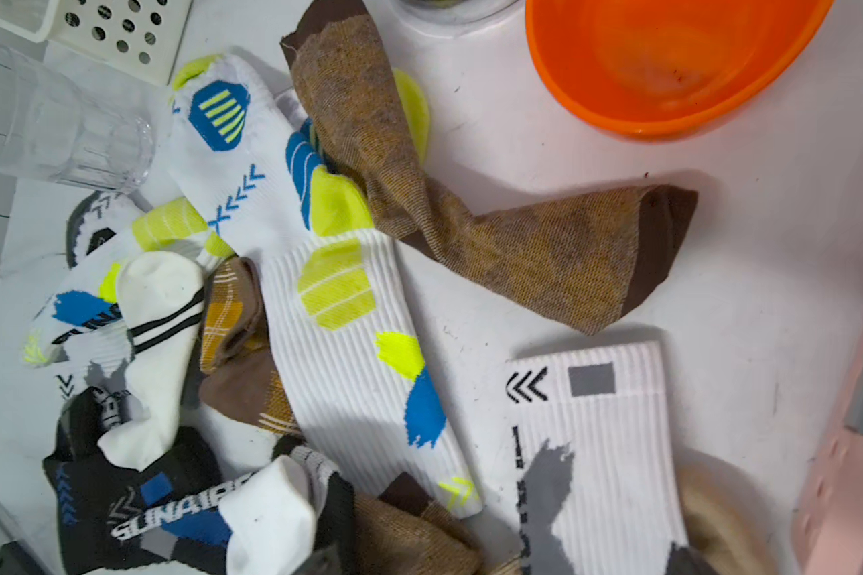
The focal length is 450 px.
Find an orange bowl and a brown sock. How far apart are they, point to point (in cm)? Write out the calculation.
Orange bowl: pixel (675, 11), depth ≈ 20.3 cm
Brown sock: pixel (577, 257), depth ≈ 21.0 cm
Offset in the image plane ≈ 11.1 cm
Depth offset = 21.0 - 20.3 = 0.7 cm
Distance = √(offset in the image plane² + depth offset²) = √(11.1² + 0.7²) = 11.1 cm
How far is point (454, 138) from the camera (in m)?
0.268
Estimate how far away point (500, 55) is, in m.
0.259
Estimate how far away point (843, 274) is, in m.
0.190
